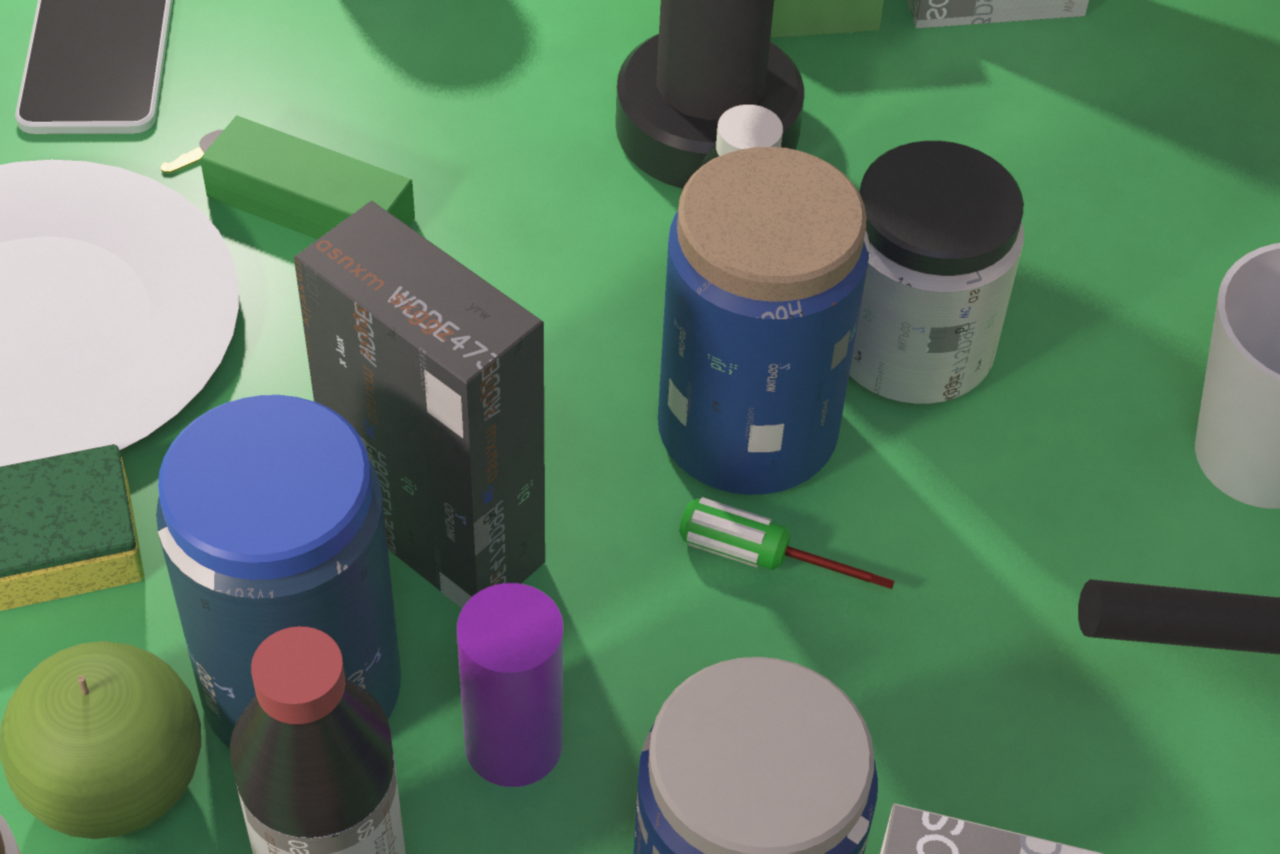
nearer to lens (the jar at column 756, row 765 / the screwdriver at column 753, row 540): the jar
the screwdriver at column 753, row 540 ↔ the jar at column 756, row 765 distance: 0.171 m
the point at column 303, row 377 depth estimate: 1.006 m
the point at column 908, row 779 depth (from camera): 0.884 m
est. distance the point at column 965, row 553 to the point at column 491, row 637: 0.247 m
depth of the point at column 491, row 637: 0.816 m
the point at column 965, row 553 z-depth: 0.956 m
